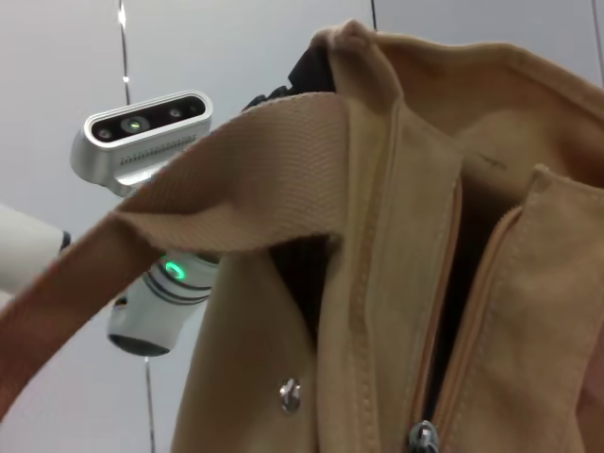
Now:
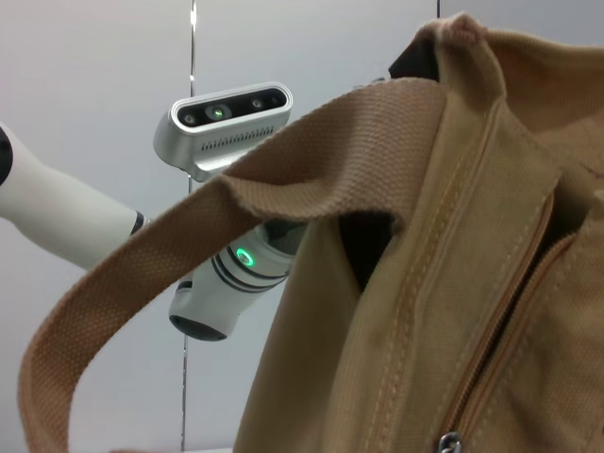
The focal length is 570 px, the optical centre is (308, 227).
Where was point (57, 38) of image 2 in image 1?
out of view
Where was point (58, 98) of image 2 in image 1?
out of view
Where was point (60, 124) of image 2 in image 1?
out of view
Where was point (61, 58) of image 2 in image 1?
out of view
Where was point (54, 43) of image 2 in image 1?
out of view
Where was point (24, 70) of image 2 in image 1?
out of view
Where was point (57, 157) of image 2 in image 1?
out of view
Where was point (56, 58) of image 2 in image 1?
out of view
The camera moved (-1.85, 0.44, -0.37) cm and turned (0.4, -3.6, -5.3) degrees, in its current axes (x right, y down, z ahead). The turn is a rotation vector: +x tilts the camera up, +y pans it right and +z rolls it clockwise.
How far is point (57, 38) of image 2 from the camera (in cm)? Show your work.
Same point in image 1: out of view, so can't triangulate
Estimated depth ≈ 80.9 cm
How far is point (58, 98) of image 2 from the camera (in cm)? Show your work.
Same point in image 1: out of view, so can't triangulate
Estimated depth ≈ 80.9 cm
